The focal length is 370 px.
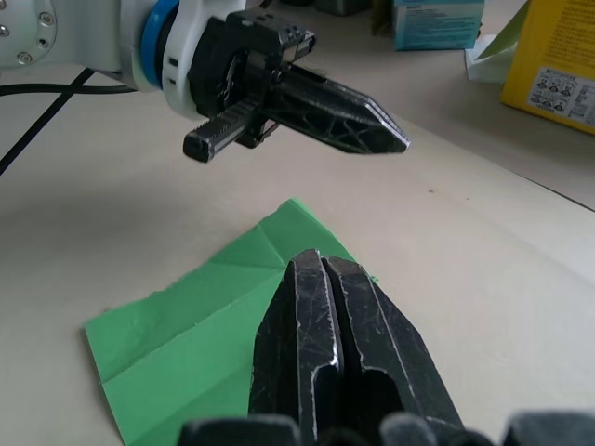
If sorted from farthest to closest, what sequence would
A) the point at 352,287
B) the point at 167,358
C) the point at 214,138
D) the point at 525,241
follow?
the point at 525,241 → the point at 167,358 → the point at 214,138 → the point at 352,287

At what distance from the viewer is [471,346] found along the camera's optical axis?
0.562 feet

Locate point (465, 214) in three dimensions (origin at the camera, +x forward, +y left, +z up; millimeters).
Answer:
(233, -108, 4)

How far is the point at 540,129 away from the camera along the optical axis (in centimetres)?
29.1

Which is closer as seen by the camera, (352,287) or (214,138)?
(352,287)

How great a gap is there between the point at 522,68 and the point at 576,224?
14.9 cm

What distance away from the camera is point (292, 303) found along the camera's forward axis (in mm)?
70

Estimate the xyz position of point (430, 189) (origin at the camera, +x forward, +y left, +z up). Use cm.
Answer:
(25.3, -9.3, 2.2)

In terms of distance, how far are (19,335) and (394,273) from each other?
8.27 inches

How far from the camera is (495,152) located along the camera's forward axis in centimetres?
27.5

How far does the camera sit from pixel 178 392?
0.555 feet

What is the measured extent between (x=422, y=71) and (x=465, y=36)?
7.1cm

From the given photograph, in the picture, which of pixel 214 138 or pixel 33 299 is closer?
pixel 214 138

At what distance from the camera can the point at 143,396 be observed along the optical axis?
0.17 metres

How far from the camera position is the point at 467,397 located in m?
0.16

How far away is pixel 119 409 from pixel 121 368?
2.0 centimetres

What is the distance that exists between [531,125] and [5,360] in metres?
0.39

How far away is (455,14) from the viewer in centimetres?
38.2

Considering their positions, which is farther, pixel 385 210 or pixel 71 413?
pixel 385 210

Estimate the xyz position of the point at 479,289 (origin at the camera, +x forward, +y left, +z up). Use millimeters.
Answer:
(193, -97, -37)

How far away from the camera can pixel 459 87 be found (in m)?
0.35

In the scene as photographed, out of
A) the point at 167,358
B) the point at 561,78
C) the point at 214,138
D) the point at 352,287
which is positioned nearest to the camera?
the point at 352,287
